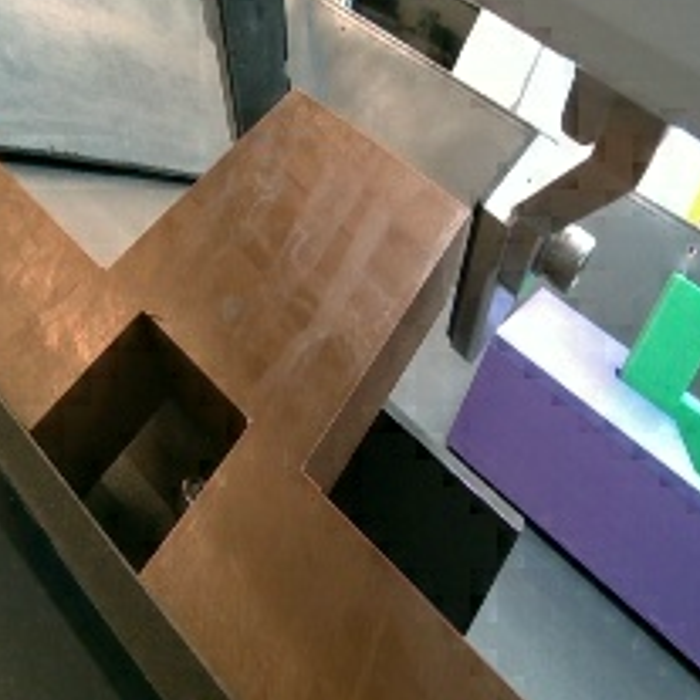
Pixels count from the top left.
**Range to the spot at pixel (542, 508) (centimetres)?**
The spot at pixel (542, 508) sits about 25.3 centimetres away.

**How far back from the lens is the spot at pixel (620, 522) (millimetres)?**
I'd say 240 millimetres.

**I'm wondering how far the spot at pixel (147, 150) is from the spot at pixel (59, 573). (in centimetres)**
Estimated: 26.3 centimetres.

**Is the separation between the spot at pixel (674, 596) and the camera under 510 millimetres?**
Yes.

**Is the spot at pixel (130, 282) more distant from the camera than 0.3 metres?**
No.

